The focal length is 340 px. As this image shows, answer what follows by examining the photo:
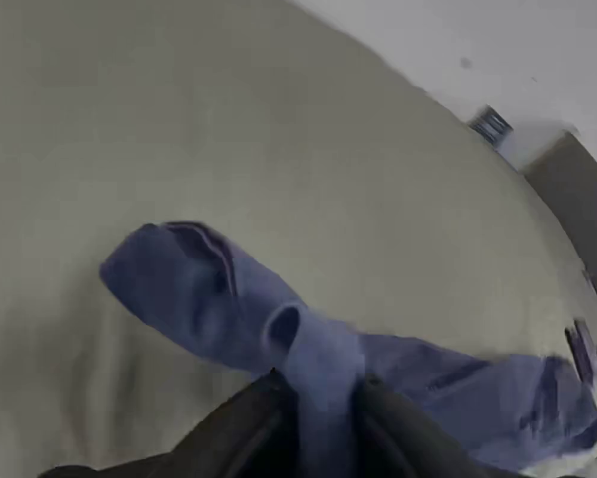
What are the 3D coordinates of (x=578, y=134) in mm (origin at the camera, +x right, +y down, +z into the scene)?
(1260, -464, 1127)

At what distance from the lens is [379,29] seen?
0.967 m

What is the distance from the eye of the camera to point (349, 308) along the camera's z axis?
29.5 centimetres

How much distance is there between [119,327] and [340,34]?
1062 millimetres

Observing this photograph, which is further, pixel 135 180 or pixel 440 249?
pixel 440 249

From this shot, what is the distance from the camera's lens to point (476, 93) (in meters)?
1.112

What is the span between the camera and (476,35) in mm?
938

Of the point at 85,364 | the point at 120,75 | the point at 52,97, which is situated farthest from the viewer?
the point at 120,75

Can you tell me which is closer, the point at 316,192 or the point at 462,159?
the point at 316,192

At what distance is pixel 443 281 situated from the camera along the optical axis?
1.325ft

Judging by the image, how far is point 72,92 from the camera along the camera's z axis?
250mm

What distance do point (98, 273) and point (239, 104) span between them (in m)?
0.263

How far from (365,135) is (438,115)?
0.596 metres

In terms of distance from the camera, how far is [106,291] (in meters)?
0.190

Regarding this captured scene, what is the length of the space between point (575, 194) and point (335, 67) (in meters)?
1.054

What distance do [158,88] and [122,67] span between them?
5.0cm

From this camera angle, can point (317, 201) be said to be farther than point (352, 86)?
No

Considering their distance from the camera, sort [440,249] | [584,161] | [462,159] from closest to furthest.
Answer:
[440,249]
[462,159]
[584,161]

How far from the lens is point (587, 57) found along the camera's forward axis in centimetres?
89.3

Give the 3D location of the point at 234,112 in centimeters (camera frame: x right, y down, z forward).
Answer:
(-7.4, -14.3, 36.3)

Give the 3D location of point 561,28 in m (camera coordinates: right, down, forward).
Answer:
(0.973, -0.787, 0.839)

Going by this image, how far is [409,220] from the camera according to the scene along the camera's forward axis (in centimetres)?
44.1

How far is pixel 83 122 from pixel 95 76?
0.071 m
